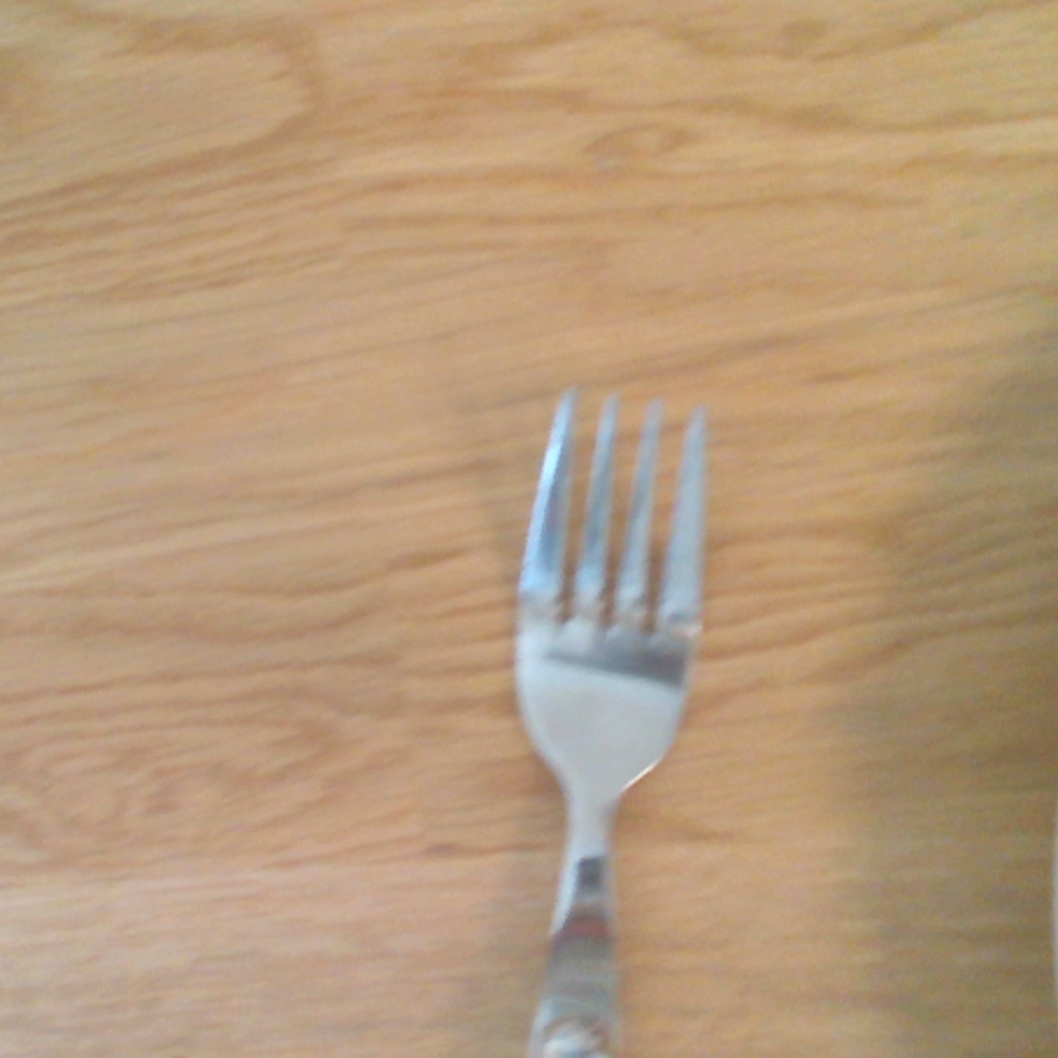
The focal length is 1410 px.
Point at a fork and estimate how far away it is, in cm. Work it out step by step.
Pixel: (601, 675)
Endpoints: (523, 722), (676, 731)
Size in the image = sqrt((676 - 523)^2 + (731 - 722)^2) = 153 px
Actual size: about 2.3 cm
Distance = focal length * actual size / size in the image = 1410 * 2.3 / 153 = 21.2 cm
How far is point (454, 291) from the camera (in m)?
0.234
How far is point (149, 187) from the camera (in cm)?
24.4
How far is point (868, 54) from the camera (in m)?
0.230
